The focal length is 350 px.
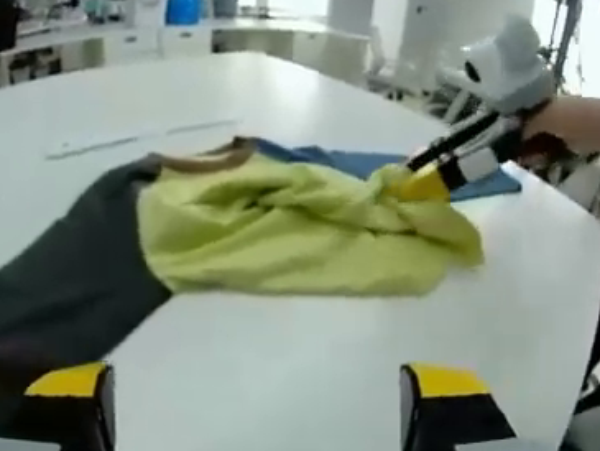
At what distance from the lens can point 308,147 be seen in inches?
18.54

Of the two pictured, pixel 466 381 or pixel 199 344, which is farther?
pixel 199 344

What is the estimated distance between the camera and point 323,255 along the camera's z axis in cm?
27.5

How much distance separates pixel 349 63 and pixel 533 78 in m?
3.405

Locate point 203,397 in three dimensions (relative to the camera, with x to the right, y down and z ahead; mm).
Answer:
(-51, 96, 172)

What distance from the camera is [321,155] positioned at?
448 mm

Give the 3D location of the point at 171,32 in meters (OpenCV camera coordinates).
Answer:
(-0.820, -1.299, 1.963)

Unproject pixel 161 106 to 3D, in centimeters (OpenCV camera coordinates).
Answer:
(-23.5, -20.8, 54.6)

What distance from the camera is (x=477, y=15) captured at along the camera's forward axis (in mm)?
3650

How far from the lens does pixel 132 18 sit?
73.27 inches

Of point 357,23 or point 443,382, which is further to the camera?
point 357,23

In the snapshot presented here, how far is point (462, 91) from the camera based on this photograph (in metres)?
1.963

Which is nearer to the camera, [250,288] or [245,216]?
[250,288]

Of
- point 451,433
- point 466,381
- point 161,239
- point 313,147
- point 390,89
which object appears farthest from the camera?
point 390,89

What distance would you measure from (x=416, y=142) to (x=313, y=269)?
40.3 cm

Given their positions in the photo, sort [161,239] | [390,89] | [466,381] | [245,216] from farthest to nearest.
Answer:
[390,89], [245,216], [161,239], [466,381]

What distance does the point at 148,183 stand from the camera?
12.77 inches

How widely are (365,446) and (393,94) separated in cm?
340.2

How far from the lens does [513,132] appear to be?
248 mm

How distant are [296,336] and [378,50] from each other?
3519 mm

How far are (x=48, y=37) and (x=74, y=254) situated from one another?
2.689 m

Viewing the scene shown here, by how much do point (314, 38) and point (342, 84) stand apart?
2357mm

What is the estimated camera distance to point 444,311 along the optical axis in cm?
25.6
